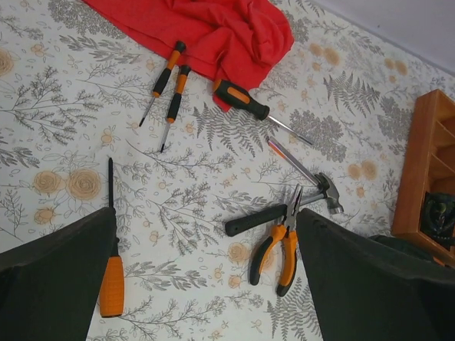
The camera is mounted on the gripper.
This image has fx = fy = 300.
The z-distance from the camera to the orange handle seen at <112, 293> is 32.3 cm.
Relative to my fingers, the orange handle seen at <112, 293> is on my left.
